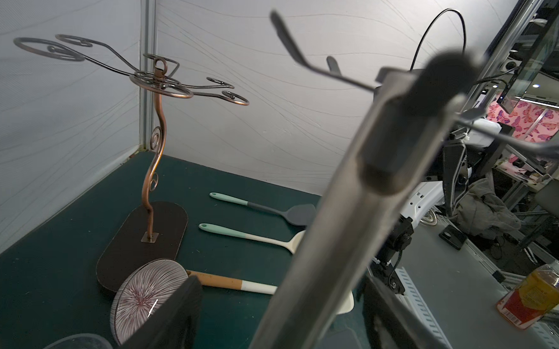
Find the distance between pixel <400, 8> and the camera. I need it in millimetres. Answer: 590 mm
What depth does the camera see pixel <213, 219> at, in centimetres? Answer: 55 cm
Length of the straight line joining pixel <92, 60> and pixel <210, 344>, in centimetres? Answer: 57 cm
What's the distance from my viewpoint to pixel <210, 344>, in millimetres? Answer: 338 mm
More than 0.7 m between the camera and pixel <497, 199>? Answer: yes
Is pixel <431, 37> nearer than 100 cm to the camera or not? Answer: yes
